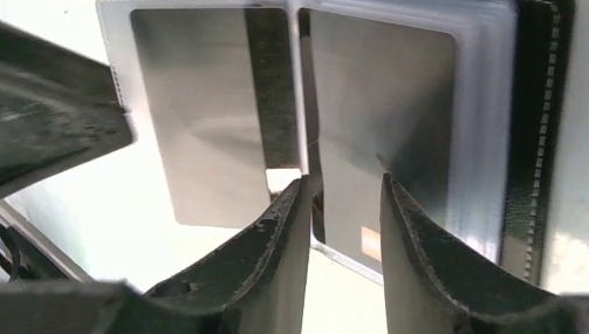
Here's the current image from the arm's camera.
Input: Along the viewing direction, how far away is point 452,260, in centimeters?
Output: 8.6cm
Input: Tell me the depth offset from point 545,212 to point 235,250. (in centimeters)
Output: -3.6cm
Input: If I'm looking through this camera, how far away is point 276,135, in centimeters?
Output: 17.7cm
